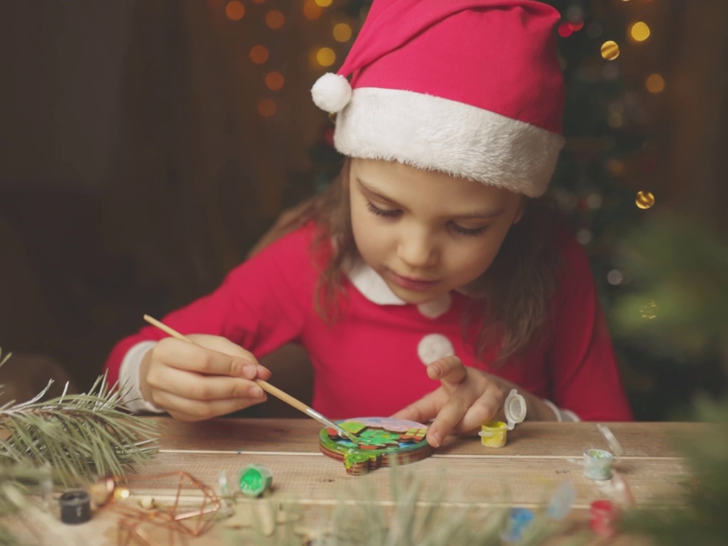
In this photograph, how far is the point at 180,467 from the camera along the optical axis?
0.81m

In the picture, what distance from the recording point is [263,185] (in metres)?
2.96

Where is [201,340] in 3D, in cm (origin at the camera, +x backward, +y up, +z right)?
(-100, -9, -21)

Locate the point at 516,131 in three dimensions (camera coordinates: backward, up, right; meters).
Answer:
(-1.01, 0.18, 0.20)

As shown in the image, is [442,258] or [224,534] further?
[442,258]

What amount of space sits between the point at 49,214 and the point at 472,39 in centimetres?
179

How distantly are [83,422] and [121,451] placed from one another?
5 centimetres

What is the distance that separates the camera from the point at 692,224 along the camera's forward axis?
336 mm

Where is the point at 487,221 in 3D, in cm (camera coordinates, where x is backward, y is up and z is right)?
(-105, 7, 17)

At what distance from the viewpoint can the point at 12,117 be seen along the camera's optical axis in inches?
87.7

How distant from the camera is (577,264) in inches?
55.9

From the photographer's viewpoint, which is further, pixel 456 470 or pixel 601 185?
pixel 601 185

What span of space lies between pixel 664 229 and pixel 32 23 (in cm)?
231

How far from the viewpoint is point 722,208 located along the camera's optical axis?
9.70 ft

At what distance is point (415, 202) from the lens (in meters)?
1.01

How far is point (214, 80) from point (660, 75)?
64.6 inches

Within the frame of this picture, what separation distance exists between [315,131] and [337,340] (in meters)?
1.69

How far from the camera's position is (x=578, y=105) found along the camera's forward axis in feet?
5.84

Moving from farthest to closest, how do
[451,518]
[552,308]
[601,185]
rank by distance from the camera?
[601,185], [552,308], [451,518]

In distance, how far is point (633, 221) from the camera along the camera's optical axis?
1.87m

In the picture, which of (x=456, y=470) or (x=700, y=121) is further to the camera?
(x=700, y=121)

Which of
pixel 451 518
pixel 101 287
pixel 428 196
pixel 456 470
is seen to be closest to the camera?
pixel 451 518

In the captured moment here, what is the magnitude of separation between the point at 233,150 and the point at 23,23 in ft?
2.99
